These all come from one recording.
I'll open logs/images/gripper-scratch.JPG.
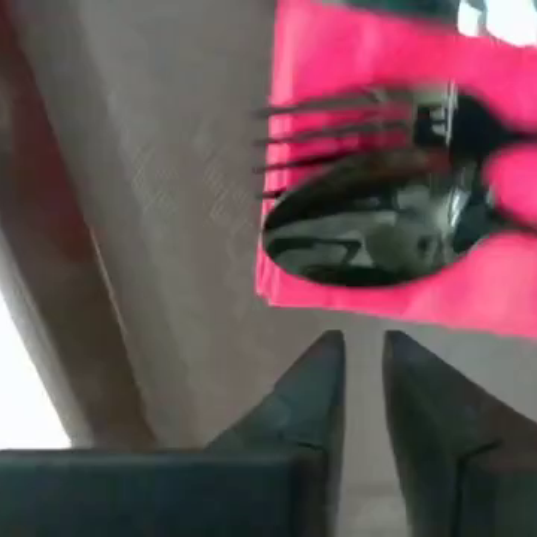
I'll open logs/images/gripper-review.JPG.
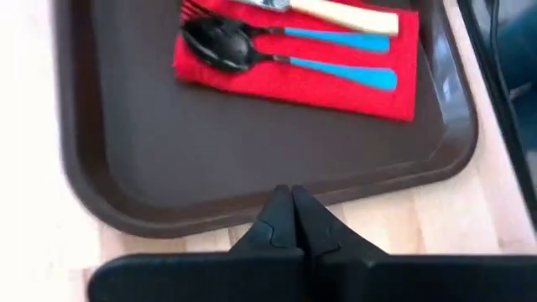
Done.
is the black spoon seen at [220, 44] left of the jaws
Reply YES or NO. YES
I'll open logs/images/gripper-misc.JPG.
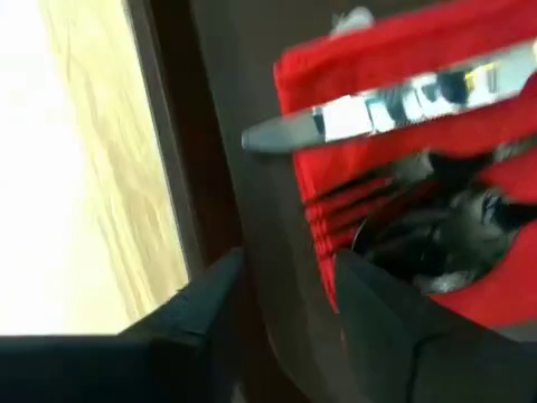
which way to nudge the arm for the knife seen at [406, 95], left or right Right
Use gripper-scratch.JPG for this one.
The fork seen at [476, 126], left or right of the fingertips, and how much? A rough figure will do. 1 in to the right
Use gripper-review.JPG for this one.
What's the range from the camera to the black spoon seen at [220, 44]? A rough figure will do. Around 9 in
